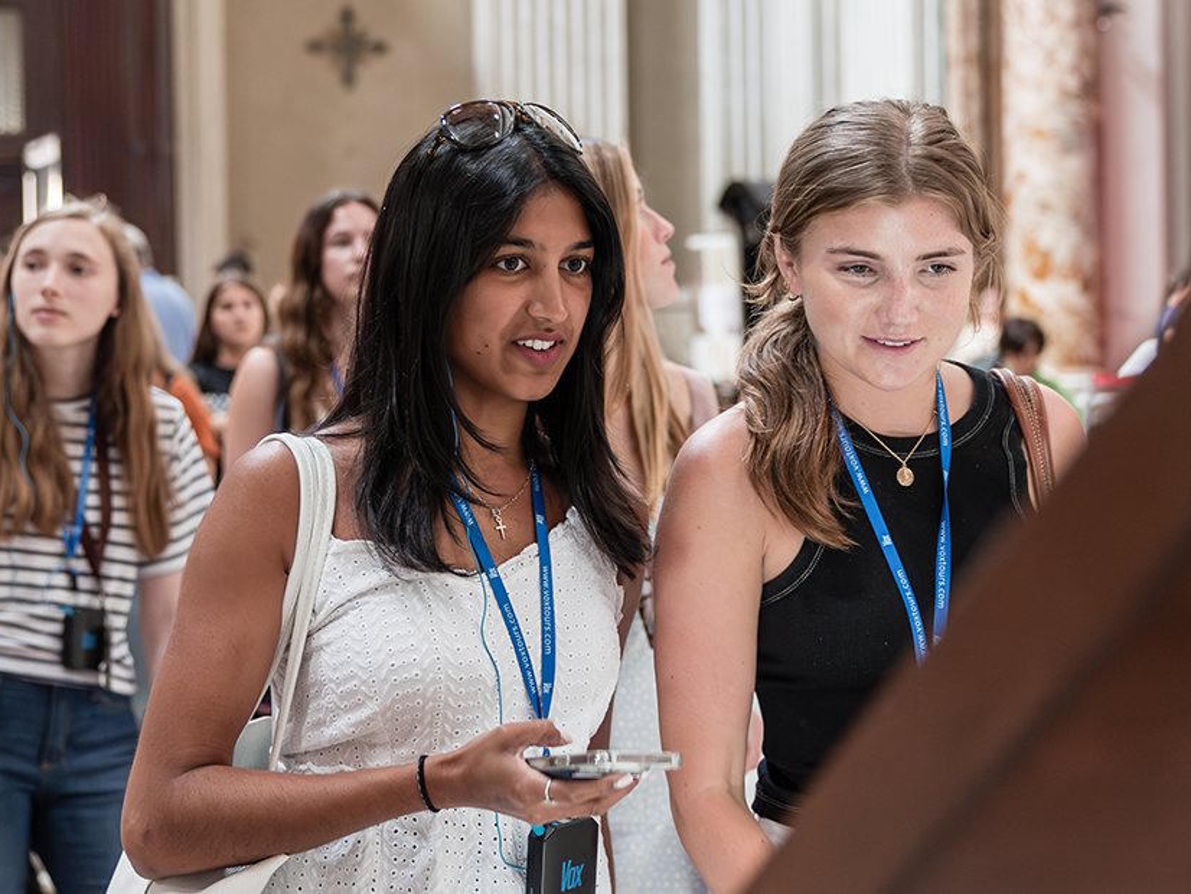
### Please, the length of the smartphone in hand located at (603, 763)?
around 0.13 m

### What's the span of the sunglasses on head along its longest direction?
It comes to about 0.14 m.

